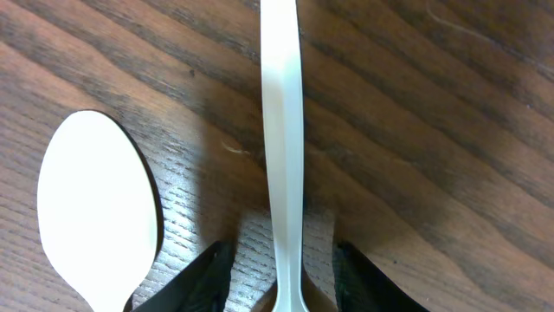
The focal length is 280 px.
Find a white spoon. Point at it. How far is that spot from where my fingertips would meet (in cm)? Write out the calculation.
Where the fingertips would meet: pixel (276, 256), depth: about 9.5 cm
White spoon: pixel (95, 198), depth: about 8.9 cm
Ahead = object depth - fingertip depth = 8.9 - 9.5 = -0.6 cm
Right of the fingertips: about -5.8 cm
Down from the fingertips: about -2.0 cm
Straight-line distance = sqrt(ahead^2 + right^2 + down^2) = sqrt((-0.6)^2 + (-5.8)^2 + (-2.0)^2) = 6.2 cm
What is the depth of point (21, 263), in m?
0.10
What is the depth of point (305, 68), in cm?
8.2
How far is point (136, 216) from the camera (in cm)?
9.0
